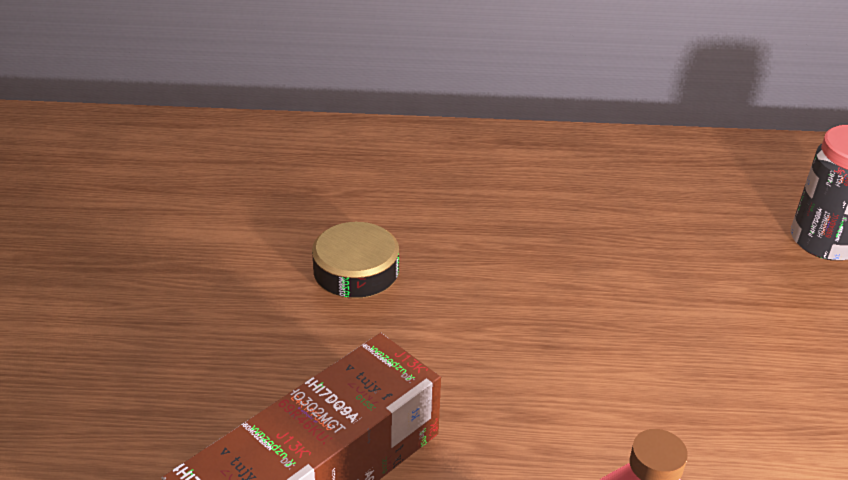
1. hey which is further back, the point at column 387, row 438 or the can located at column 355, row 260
can located at column 355, row 260
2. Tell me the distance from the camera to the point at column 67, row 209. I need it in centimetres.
102.2
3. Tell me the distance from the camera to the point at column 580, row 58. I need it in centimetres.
126.7
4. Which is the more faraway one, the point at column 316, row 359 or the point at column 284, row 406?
point at column 316, row 359
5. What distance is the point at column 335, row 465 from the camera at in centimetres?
69.3
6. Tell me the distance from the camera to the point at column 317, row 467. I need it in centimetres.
67.7
